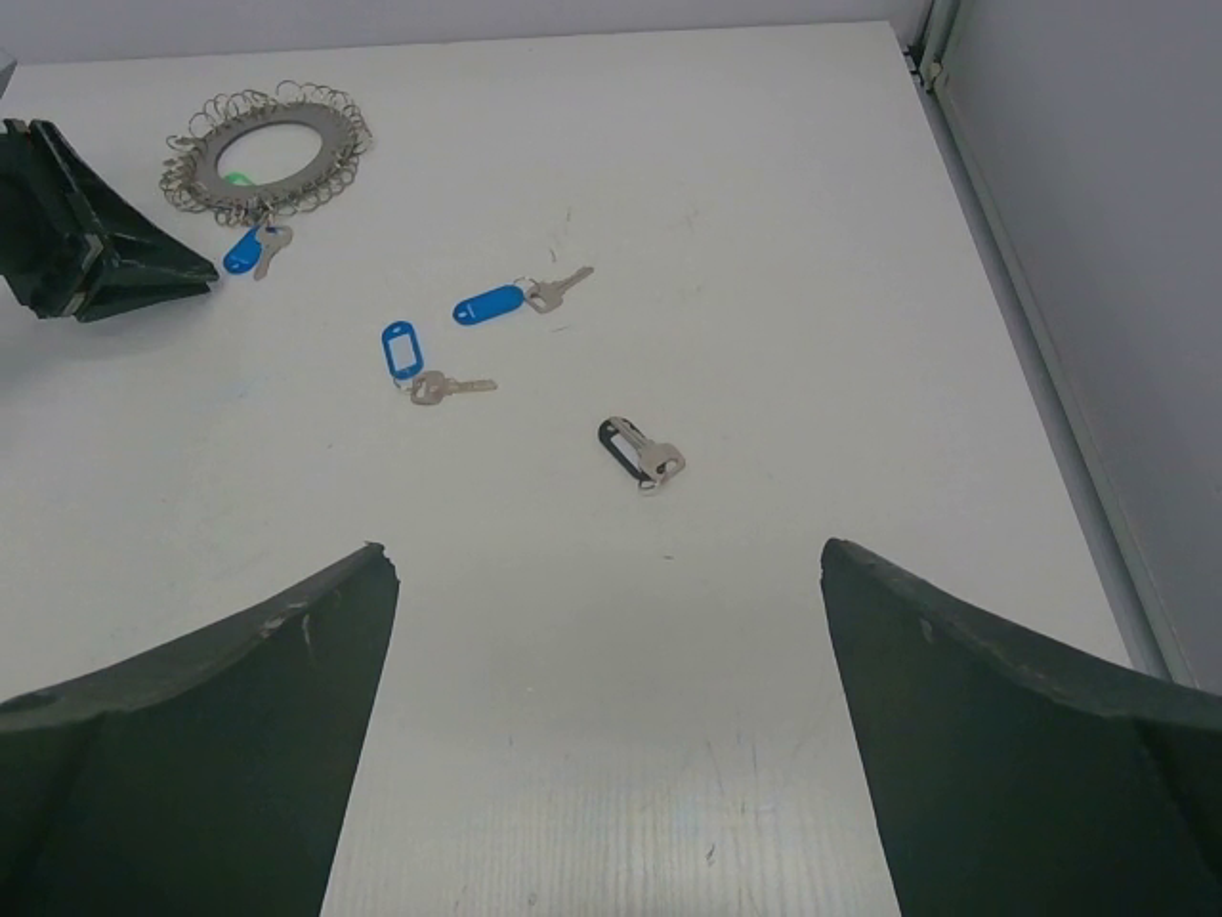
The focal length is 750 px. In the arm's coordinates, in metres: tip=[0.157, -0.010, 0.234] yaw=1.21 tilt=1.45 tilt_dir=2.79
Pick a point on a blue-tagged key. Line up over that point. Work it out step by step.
Blue-tagged key: at (493, 304)
Spot straight below the gripper: (631, 772)
Offset right in the picture ≈ -0.090 m
Offset up in the picture ≈ 0.292 m
Picture right, in the arm's axes = (cos(yaw), sin(yaw)) = (cos(1.21), sin(1.21)) = (0.353, 0.936)
Picture up, in the arm's axes = (-sin(yaw), cos(yaw)) = (-0.936, 0.353)
Move = offset right × picture right + offset up × picture up = -0.090 × (0.353, 0.936) + 0.292 × (-0.936, 0.353) = (-0.305, 0.019) m
Target = tip + move = (0.157, -0.010) + (-0.305, 0.019) = (-0.148, 0.009) m
Distance to move = √((-0.305)² + 0.019²) = 0.306 m
Lined up to begin with (within 0.02 m)? 0.306 ≥ 0.02, so no
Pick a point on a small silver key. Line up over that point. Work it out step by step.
Small silver key: at (545, 297)
Spot straight below the gripper: (631, 772)
Offset right in the picture ≈ -0.056 m
Offset up in the picture ≈ 0.298 m
Picture right, in the arm's axes = (cos(yaw), sin(yaw)) = (cos(1.21), sin(1.21)) = (0.353, 0.936)
Picture up, in the arm's axes = (-sin(yaw), cos(yaw)) = (-0.936, 0.353)
Move = offset right × picture right + offset up × picture up = -0.056 × (0.353, 0.936) + 0.298 × (-0.936, 0.353) = (-0.299, 0.053) m
Target = tip + move = (0.157, -0.010) + (-0.299, 0.053) = (-0.142, 0.043) m
Distance to move = √((-0.299)² + 0.053²) = 0.304 m
Lined up to begin with (within 0.02 m)? 0.304 ≥ 0.02, so no
